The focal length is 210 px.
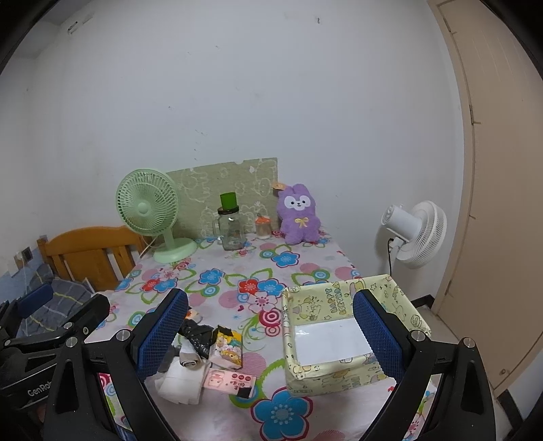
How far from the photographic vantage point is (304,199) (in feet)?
2.376

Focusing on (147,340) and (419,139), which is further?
(419,139)

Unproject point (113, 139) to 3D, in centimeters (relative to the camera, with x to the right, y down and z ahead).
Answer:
(-65.9, -39.2, 63.0)

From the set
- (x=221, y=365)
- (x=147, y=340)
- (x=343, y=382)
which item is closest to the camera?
(x=147, y=340)

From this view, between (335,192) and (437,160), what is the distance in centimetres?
62.4

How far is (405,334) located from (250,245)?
67.4 cm

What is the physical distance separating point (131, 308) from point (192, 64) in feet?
2.781

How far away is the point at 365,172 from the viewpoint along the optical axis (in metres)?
0.780

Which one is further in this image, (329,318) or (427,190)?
(427,190)

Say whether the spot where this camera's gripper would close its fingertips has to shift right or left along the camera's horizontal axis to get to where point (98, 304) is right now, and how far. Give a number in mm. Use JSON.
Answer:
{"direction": "left", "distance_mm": 124}

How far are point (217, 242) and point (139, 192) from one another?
35.2cm

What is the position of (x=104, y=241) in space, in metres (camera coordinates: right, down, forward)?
(-0.777, 0.043, 0.755)

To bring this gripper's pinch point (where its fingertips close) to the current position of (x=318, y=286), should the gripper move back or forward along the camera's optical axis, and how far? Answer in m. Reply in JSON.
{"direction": "forward", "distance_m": 0.202}

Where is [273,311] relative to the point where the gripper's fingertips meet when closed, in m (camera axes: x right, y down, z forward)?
(0.006, 0.130, 0.289)

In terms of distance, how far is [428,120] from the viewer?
68.4cm

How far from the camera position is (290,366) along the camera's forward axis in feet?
0.651

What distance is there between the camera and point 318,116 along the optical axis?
0.686 meters

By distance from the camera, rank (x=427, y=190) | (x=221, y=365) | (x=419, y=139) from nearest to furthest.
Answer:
(x=221, y=365), (x=419, y=139), (x=427, y=190)

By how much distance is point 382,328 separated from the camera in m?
0.073

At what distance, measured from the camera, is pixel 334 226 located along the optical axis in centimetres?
85.5

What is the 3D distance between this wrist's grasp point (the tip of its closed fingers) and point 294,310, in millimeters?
239

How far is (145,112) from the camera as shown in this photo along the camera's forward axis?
0.613 meters

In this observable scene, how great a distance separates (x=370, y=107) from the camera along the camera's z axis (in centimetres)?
67.2

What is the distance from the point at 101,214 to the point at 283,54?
1.035 m

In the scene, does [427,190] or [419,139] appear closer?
[419,139]

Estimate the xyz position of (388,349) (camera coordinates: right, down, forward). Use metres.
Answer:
(0.048, 0.048, 0.065)

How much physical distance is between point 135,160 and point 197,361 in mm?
776
